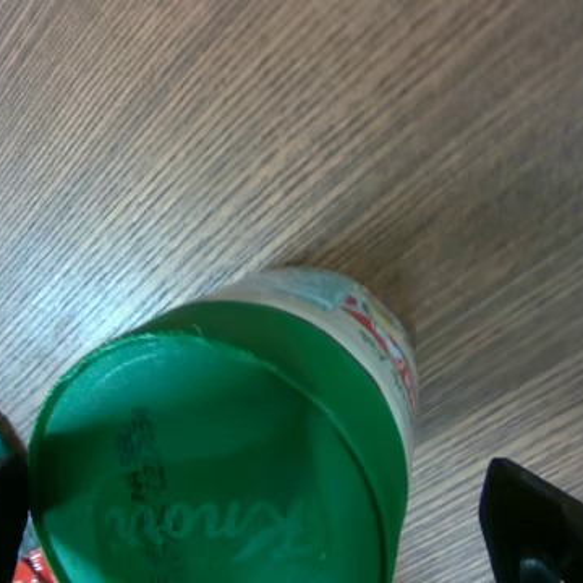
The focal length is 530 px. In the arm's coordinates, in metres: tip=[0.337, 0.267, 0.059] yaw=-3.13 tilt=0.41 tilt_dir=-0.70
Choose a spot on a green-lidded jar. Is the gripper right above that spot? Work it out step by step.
Green-lidded jar: at (230, 454)
Going straight down, the gripper lands at: (254, 483)
Gap right in the image ≈ 0.001 m
Gap up in the image ≈ 0.012 m
Image right, in the arm's axes = (cos(yaw), sin(yaw)) = (cos(-3.13), sin(-3.13)) = (-1.000, -0.012)
Image up, in the arm's axes = (-sin(yaw), cos(yaw)) = (0.012, -1.000)
Move = gap right × image right + gap up × image up = 0.001 × (-1.000, -0.012) + 0.012 × (0.012, -1.000) = (-0.001, -0.012) m
New position = tip + move = (0.337, 0.267) + (-0.001, -0.012) = (0.336, 0.255) m
Distance to move = √((-0.001)² + (-0.012)²) = 0.012 m
Lined up (within 0.02 m)? 0.012 < 0.02, so yes
